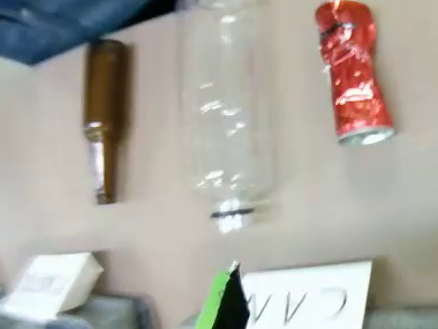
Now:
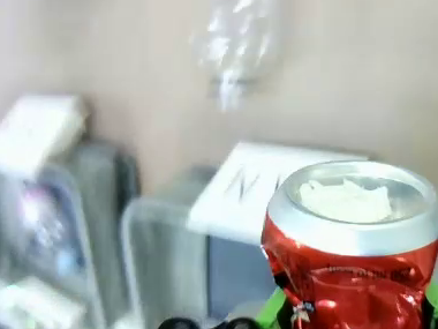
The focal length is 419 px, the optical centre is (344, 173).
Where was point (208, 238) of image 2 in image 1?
out of view
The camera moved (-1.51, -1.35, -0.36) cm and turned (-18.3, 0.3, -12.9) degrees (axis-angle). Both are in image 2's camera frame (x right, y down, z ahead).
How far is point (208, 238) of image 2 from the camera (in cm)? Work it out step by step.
Match in image 1: out of view, so can't triangulate
Estimated depth ≈ 44.4 cm
